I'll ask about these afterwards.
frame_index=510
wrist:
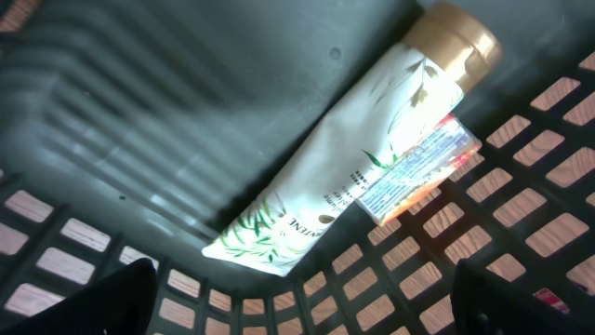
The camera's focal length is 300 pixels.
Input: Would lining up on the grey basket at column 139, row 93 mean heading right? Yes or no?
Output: No.
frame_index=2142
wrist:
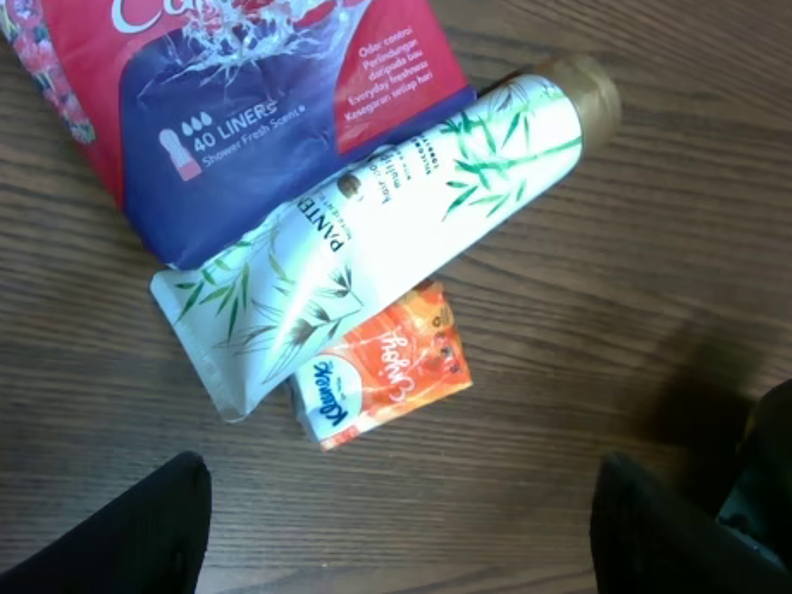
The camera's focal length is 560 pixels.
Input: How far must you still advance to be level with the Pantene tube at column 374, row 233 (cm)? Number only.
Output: 12.7
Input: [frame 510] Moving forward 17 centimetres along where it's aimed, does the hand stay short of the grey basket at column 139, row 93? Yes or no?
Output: No.
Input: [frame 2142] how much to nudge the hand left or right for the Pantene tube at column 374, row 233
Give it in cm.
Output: 0.5 left
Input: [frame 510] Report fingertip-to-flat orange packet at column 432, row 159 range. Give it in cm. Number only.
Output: 12.4
